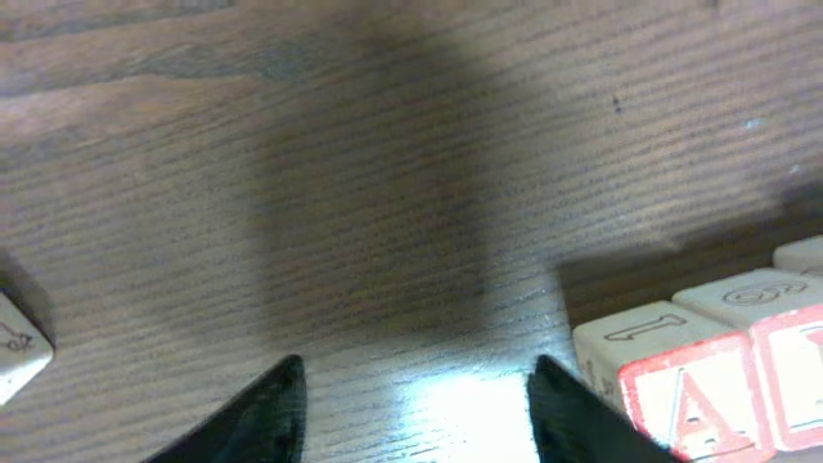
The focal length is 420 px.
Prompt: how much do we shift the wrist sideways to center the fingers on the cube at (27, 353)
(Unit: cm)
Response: 10.9 cm left

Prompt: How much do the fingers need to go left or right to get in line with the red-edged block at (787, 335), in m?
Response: 0.083 m right

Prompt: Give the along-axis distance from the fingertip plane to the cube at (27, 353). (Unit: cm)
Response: 1.9 cm

